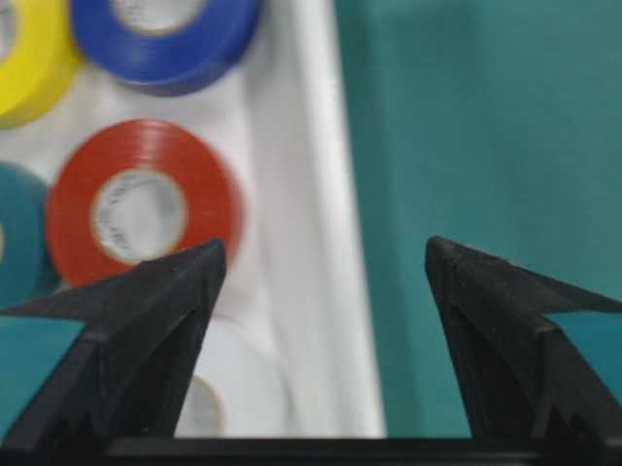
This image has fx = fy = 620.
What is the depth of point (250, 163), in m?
0.245
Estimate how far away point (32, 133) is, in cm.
25.9
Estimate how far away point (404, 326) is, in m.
0.235
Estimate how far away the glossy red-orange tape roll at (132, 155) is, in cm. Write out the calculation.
Real size ≈ 7.3 cm
Edges: (46, 211), (234, 182)
Size in pixels = √((234 - 46)² + (211 - 182)²) = 190 px
Depth = focal length × real size / size in pixels = 620 × 7.3 / 190 = 23.8 cm
